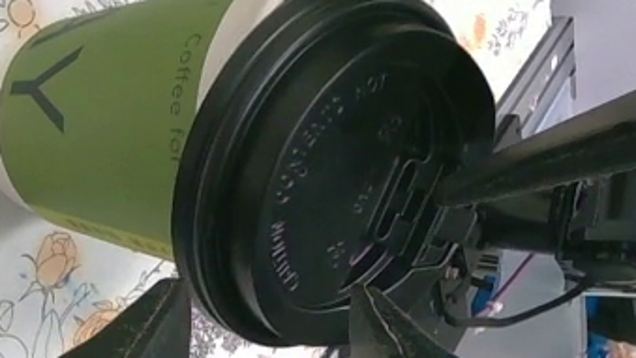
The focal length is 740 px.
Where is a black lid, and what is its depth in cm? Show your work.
Position in the image: (351, 102)
Edges: (226, 327), (438, 15)
Apparent size = √((438 − 226)² + (327 − 15)²) = 377 px
Physical size ≈ 8.4 cm
Depth = focal length × physical size / apparent size = 740 × 8.4 / 377 = 16.5 cm
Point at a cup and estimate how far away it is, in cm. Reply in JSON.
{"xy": [85, 111], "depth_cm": 17.8}
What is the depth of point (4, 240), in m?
0.230
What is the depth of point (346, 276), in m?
0.173
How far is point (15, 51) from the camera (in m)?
0.223
